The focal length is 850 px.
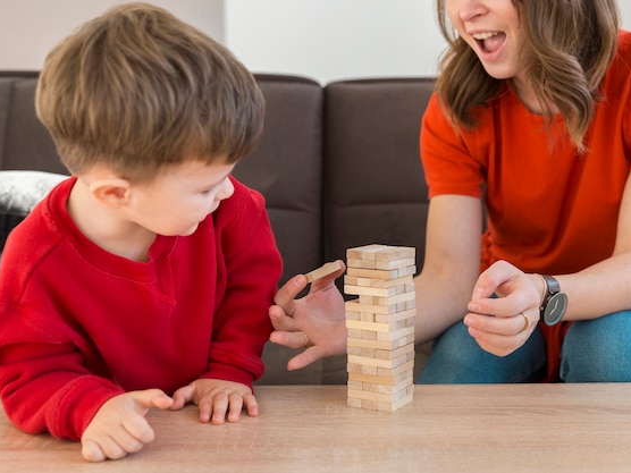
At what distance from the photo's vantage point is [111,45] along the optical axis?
0.88 m

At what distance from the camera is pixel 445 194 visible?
1467mm

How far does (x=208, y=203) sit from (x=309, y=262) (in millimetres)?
1120

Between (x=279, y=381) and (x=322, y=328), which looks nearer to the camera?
(x=322, y=328)

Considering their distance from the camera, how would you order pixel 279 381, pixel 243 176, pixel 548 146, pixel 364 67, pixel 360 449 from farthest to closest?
pixel 364 67
pixel 243 176
pixel 279 381
pixel 548 146
pixel 360 449

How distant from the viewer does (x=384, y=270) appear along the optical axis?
0.98m

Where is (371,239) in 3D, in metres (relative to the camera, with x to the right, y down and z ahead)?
(0.14, 0.01, 2.06)

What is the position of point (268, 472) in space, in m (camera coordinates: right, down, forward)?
(-0.05, 0.23, 0.84)

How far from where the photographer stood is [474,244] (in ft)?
4.76

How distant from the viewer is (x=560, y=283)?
1205 millimetres

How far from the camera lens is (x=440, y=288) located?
1410mm

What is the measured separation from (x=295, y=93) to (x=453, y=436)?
4.47ft

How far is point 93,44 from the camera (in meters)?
0.89

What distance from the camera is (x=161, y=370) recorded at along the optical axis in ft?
3.66

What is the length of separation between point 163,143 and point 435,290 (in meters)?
0.66

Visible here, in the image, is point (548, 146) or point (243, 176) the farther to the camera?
point (243, 176)

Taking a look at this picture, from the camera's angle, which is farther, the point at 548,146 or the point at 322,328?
the point at 548,146

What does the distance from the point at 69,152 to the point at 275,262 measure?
0.36 m

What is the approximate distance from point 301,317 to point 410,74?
5.75ft

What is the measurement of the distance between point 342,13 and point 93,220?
1.85 meters

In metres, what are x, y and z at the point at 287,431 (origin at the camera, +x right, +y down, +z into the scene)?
(-0.03, 0.22, 0.95)

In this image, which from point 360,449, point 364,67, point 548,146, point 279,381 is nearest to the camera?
point 360,449

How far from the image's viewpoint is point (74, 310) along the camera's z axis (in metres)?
1.01
